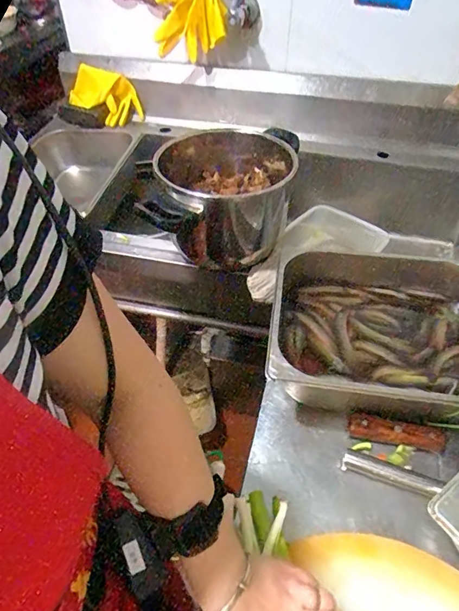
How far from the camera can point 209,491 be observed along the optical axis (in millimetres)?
377

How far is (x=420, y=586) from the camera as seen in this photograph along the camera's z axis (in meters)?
0.43

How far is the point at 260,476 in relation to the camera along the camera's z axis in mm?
556

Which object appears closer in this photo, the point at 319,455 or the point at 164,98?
the point at 319,455

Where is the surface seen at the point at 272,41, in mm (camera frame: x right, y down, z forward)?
(107, -656, 1074)

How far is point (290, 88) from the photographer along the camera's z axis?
111.1cm

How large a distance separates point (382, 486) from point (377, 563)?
0.345ft

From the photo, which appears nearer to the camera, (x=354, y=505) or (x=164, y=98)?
(x=354, y=505)

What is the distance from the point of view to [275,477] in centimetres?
55.7

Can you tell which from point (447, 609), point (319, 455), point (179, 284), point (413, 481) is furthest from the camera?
point (179, 284)

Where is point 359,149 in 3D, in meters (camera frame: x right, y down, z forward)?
(0.342, -0.410, 1.136)

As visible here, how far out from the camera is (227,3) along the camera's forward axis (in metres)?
0.97

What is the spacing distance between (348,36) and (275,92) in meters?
0.21

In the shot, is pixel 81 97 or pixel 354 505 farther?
pixel 81 97

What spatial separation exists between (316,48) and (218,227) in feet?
2.05

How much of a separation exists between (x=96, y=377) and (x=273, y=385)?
37.4 centimetres

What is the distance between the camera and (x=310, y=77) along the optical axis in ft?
3.56

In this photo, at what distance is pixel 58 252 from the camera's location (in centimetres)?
27.0

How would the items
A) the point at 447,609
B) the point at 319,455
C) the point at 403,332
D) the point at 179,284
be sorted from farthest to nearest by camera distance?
the point at 179,284, the point at 403,332, the point at 319,455, the point at 447,609

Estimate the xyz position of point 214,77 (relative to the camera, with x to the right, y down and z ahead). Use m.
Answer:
(-0.041, -0.600, 1.137)

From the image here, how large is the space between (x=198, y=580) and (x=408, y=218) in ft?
3.50

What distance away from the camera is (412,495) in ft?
1.74

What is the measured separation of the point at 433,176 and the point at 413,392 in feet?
2.50
